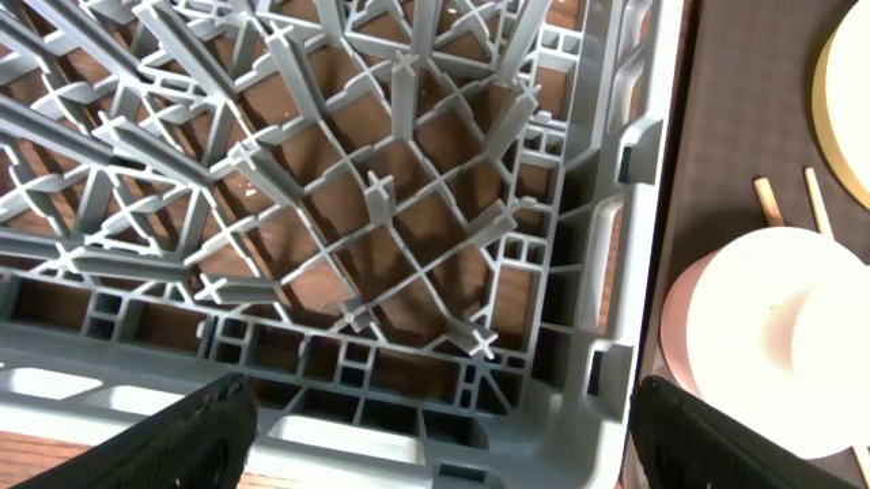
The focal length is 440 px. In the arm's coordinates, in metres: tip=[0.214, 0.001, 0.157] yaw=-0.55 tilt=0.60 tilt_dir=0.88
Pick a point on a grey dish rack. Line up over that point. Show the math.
Grey dish rack: pixel (407, 272)
Going straight down, the gripper lands at: (408, 342)
Error right in the image ~ -0.001 m
Error up in the image ~ 0.040 m
Image right, in the arm's axes = (cos(yaw), sin(yaw)) = (cos(-0.55), sin(-0.55)) = (0.853, -0.523)
Image up, in the arm's axes = (-sin(yaw), cos(yaw)) = (0.523, 0.853)
Move = error right * image right + error up * image up = -0.001 * (0.853, -0.523) + 0.040 * (0.523, 0.853) = (0.020, 0.035) m
Target = tip + move = (0.214, 0.001) + (0.020, 0.035) = (0.234, 0.036) m
Distance to move = sqrt(0.020**2 + 0.035**2) = 0.040 m
Lined up to begin with (within 0.02 m)? 0.040 >= 0.02, so no
